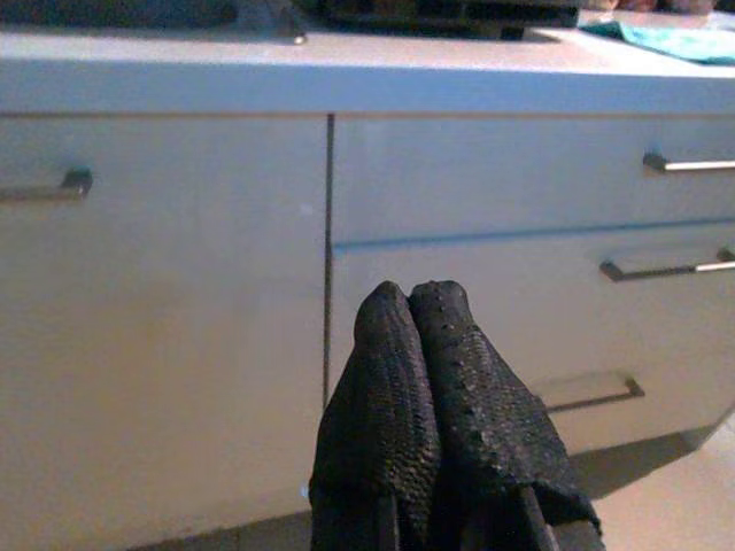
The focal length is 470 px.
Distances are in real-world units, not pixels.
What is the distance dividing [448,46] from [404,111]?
0.10m

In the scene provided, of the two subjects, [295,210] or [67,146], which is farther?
[295,210]

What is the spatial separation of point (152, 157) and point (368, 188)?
0.18m

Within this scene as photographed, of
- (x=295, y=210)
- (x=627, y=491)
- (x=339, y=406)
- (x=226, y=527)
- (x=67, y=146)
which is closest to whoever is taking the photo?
(x=339, y=406)

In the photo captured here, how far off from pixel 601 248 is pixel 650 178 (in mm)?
93

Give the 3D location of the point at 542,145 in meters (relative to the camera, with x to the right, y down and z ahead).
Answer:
(0.164, -0.126, 0.446)

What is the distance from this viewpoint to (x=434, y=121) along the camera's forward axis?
1.335ft

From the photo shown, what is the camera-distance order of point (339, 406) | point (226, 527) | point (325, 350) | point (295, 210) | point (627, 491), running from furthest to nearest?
point (627, 491) > point (226, 527) > point (325, 350) > point (295, 210) > point (339, 406)

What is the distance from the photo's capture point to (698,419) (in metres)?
0.97

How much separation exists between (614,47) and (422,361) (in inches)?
23.56

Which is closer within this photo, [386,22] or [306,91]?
[306,91]

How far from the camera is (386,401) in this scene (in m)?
0.06

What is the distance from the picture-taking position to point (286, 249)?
0.45 metres

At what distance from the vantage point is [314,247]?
46.0 cm

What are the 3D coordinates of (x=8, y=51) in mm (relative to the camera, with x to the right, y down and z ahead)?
(-238, -147, 303)

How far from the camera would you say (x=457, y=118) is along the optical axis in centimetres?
41.0

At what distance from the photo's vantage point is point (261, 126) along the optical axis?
37.4 centimetres

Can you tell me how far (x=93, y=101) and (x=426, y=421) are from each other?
0.37m

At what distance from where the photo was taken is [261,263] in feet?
1.50

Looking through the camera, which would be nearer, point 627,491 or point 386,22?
point 386,22

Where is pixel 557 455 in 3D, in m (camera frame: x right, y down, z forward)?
(0.024, 0.023, 0.061)

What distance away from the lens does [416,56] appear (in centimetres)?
38.9

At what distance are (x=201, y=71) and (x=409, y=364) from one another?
335 mm
